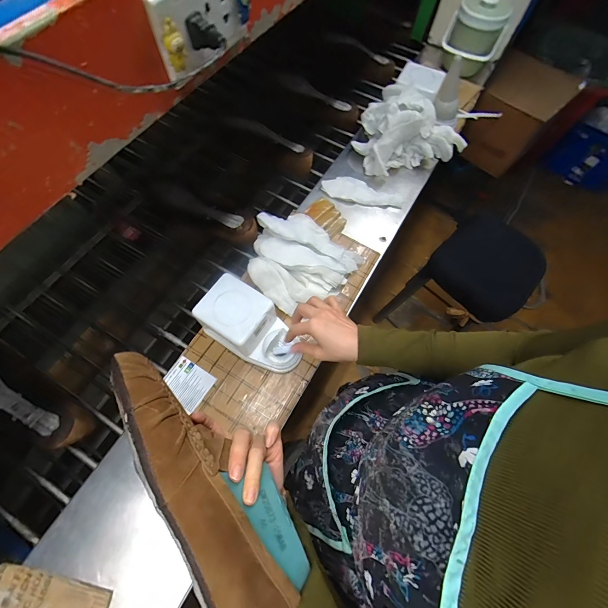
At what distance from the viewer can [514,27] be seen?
3.065 ft

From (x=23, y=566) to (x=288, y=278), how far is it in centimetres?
60.9

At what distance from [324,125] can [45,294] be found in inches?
35.49

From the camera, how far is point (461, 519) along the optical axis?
187 millimetres

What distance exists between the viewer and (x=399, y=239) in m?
1.67

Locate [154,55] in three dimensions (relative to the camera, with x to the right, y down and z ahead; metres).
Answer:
(-0.137, -0.229, 0.273)

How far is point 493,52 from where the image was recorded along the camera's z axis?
39.37 inches

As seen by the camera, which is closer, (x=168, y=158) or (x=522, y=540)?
(x=522, y=540)

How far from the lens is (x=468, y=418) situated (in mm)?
217

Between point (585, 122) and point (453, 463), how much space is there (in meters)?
2.46

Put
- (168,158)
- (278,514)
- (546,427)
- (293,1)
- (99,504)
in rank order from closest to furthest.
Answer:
(546,427), (278,514), (293,1), (99,504), (168,158)

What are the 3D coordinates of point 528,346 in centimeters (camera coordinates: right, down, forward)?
(28.2, 5.3, 37.3)

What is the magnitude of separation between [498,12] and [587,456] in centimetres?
119.9

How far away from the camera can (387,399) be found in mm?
416

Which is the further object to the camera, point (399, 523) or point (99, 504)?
point (99, 504)

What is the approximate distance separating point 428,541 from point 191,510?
7.28 inches

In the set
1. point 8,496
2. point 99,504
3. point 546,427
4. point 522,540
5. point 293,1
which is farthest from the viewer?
point 8,496

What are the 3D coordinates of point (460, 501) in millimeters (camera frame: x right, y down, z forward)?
(102, 129, 194)

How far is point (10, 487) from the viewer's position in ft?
2.27

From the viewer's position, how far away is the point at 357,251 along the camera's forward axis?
0.69 m

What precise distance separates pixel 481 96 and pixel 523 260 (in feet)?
2.02

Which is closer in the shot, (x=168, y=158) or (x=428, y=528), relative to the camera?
(x=428, y=528)

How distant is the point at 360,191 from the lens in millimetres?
753
